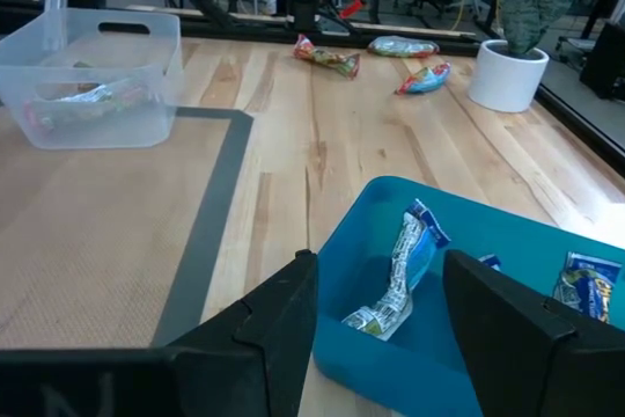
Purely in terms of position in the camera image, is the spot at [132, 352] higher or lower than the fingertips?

The spot at [132, 352] is lower in the camera image.

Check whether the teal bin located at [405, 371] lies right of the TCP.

yep

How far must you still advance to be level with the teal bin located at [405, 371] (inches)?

The approach depth from the fingertips to the teal bin located at [405, 371] is about 1.6 in.

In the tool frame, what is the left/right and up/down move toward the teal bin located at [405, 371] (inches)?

To center the teal bin located at [405, 371] on the tool axis, the gripper moves 0.6 in right and 3.0 in down.

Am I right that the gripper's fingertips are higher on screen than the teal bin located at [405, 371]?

Yep.

